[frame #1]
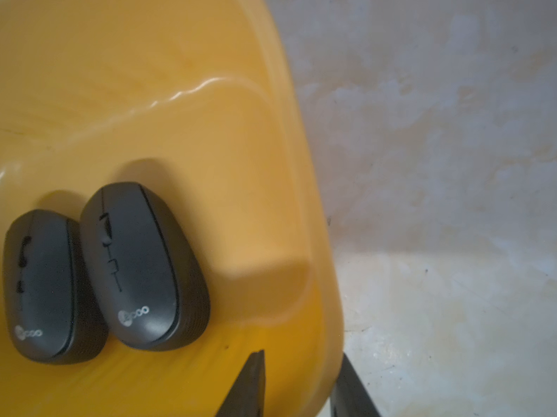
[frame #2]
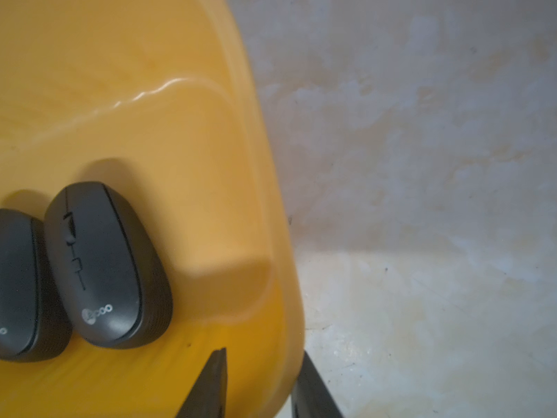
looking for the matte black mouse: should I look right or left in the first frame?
Left

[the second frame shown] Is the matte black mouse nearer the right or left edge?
Left

